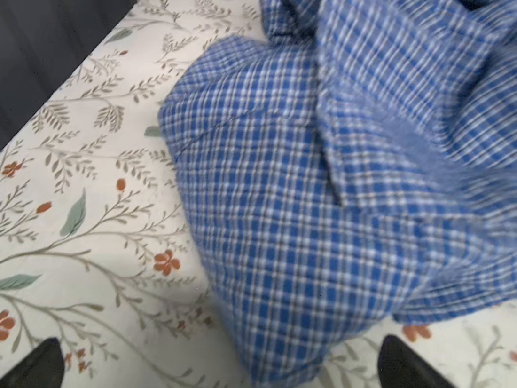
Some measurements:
Horizontally speaking, is the fabric near column 403, row 208 right of the tool tip? Yes or no? Yes.
Gripper frame: the fabric near column 403, row 208's up/down offset from the tool axis? (Unit: mm) Number only. Positive means down. -29
Along the approach direction, how far must the gripper still advance to reach the fabric near column 403, row 208? (Unit: mm) Number only. 29
